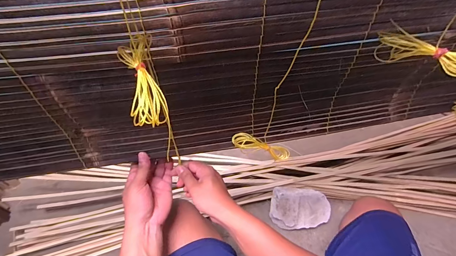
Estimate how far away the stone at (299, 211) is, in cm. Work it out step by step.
Edge pixels: (269, 208), (330, 208)
Physical size ≈ 20.8 cm
Size in the image = 330 − 269 = 61 px
Focal length ≈ 250 px
Depth = focal length × physical size / size in the image = 250 × 20.8 / 61 = 85.2 cm
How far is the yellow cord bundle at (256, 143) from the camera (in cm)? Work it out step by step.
Edge pixels: (232, 137), (289, 156)
Physical size ≈ 9.7 cm
Size in the image = √((289 − 232)² + (156 − 137)²) = 60 px
Depth = focal length × physical size / size in the image = 250 × 9.7 / 60 = 40.4 cm
